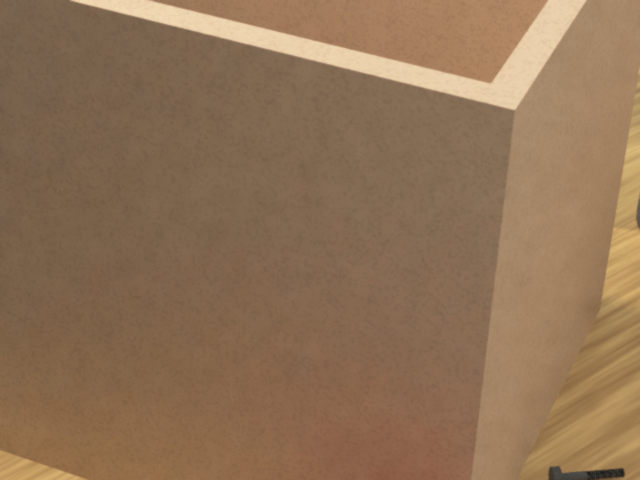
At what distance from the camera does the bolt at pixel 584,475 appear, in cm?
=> 72.6 centimeters.
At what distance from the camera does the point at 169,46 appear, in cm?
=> 58.6 centimeters.
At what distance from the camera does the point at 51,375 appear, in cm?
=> 69.7 centimeters.
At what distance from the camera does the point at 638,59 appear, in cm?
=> 74.2 centimeters.
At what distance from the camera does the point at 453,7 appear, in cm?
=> 75.7 centimeters.
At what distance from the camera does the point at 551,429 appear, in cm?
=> 75.8 centimeters.
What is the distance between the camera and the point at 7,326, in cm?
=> 69.2 centimeters.
